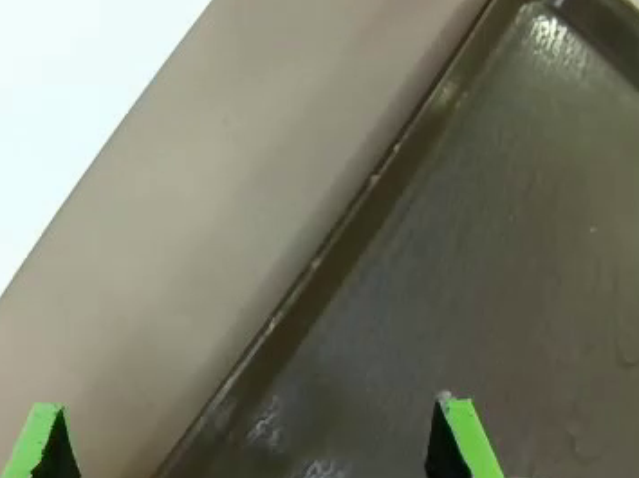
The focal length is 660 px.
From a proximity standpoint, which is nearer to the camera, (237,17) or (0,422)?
(0,422)

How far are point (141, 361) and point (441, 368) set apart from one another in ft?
0.40

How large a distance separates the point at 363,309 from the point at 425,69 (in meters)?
0.11

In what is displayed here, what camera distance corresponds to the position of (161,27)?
261mm

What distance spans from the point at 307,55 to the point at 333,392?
14.2 centimetres

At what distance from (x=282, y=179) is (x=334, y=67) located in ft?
0.19

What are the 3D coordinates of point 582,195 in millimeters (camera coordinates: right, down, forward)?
(126, -20, 296)

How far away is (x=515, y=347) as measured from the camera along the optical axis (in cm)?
27.5

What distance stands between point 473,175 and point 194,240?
124 mm

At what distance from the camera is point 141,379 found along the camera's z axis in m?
0.24

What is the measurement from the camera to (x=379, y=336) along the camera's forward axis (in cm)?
26.0

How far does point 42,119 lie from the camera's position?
243 millimetres

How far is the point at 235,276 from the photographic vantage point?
9.97 inches

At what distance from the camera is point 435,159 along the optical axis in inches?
10.93

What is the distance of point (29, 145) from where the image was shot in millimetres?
240

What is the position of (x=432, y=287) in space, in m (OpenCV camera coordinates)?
(0.047, 0.020, 0.269)

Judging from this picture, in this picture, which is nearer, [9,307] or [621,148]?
[9,307]

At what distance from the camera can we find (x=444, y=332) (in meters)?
0.27

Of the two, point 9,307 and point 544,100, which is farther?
point 544,100

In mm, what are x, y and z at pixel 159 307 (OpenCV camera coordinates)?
(-61, 27, 244)

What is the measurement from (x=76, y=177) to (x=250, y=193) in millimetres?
70
